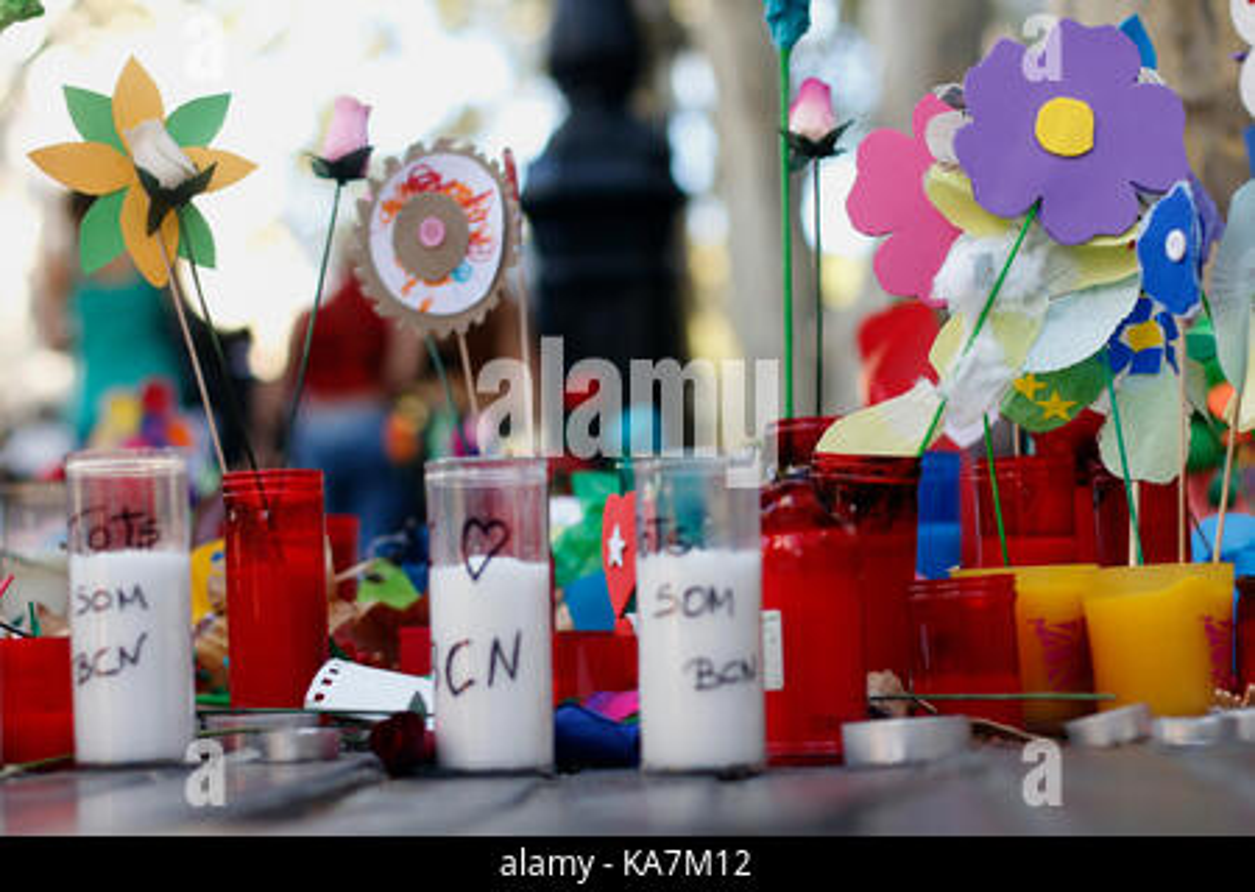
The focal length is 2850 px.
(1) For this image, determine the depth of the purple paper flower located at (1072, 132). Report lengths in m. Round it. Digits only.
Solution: 1.66
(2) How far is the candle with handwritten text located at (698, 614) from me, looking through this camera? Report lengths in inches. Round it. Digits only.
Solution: 57
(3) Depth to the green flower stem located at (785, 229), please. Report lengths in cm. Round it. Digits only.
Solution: 169
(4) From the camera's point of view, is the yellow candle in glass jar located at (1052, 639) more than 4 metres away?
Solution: no
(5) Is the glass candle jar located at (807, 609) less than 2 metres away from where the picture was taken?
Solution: yes
